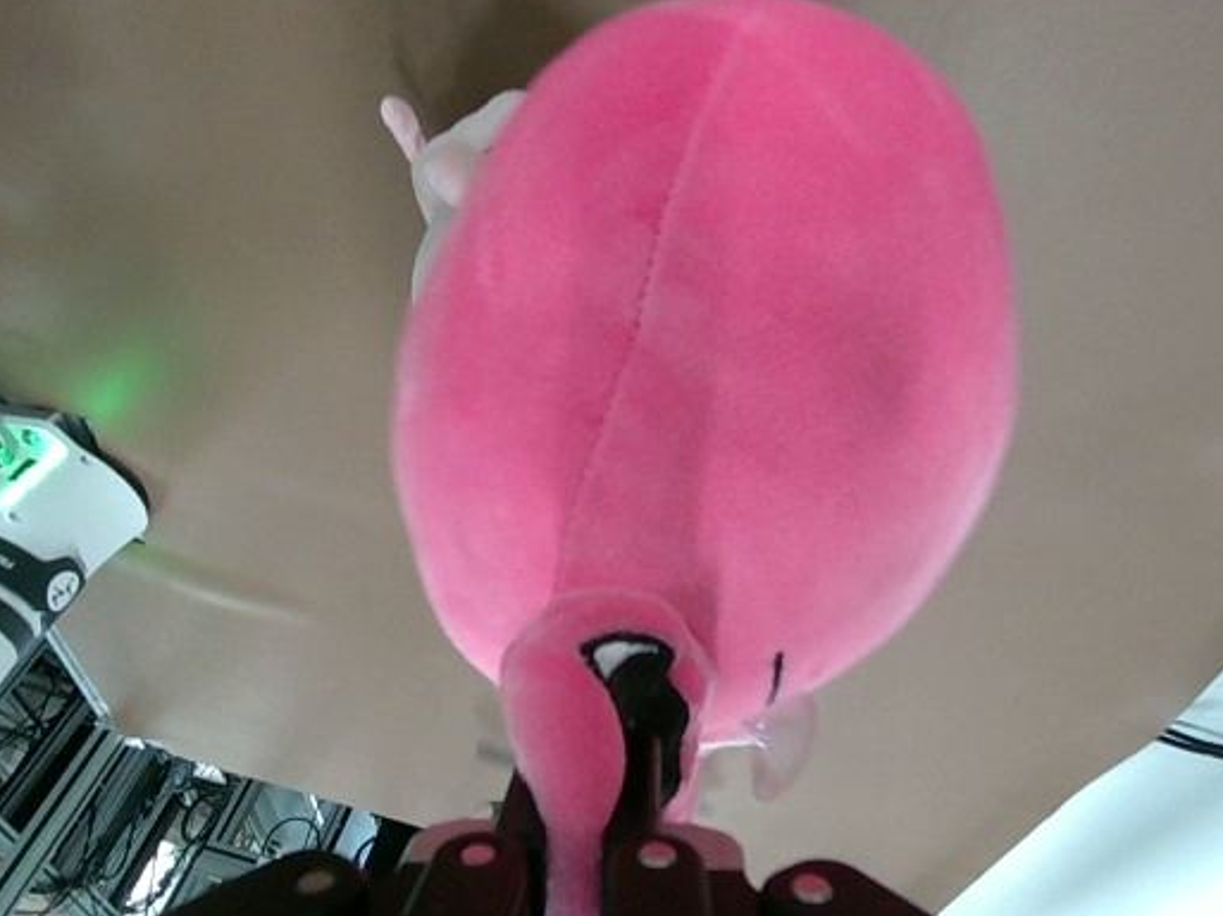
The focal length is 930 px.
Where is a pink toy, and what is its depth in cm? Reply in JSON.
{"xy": [706, 382], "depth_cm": 16.6}
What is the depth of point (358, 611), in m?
0.969
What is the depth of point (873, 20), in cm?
42.5
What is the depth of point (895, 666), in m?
0.801
